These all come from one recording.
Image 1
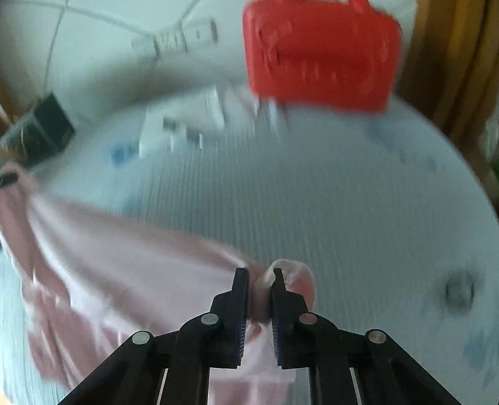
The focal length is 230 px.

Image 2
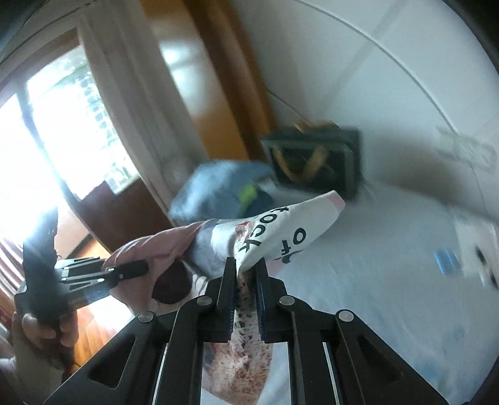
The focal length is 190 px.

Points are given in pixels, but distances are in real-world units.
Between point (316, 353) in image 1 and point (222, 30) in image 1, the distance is 713 millimeters.
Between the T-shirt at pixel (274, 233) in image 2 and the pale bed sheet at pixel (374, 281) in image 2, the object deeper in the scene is the pale bed sheet.
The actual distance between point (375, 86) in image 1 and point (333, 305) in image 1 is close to 395 millimeters.
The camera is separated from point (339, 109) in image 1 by 421 millimeters.
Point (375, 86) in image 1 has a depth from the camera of 348 millimeters.
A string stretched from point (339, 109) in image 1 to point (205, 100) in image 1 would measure 311 millimeters.
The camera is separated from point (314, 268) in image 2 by 415 millimeters.
